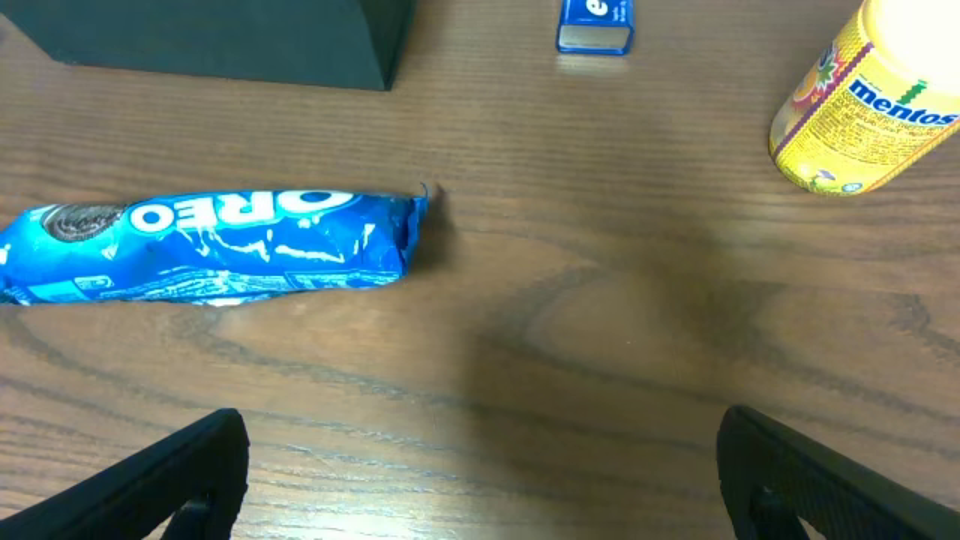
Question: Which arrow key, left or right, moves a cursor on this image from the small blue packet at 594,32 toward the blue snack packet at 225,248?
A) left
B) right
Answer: A) left

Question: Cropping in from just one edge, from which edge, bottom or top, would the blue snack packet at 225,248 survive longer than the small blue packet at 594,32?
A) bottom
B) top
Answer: B) top

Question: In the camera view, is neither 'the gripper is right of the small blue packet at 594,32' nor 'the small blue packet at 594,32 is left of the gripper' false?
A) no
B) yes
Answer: A) no

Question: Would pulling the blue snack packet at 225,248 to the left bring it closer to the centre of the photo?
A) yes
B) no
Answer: B) no

